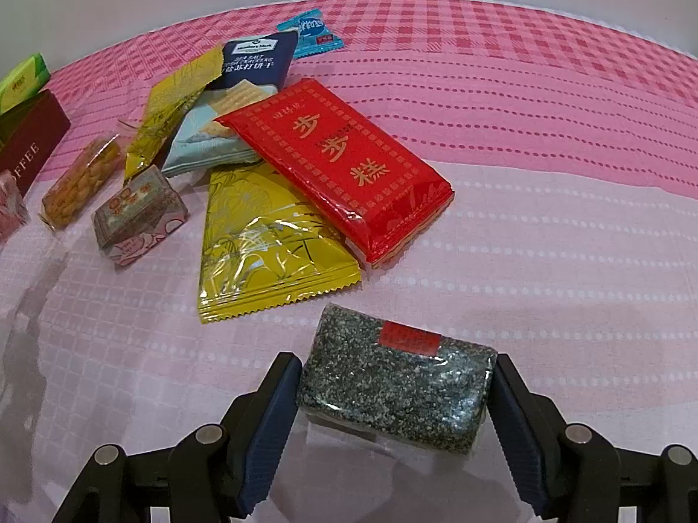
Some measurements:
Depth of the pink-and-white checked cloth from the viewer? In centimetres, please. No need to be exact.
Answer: Somewhere near 17 centimeters.
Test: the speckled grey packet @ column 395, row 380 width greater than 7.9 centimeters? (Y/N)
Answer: N.
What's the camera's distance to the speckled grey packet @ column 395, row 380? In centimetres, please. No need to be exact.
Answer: That's 11 centimeters.
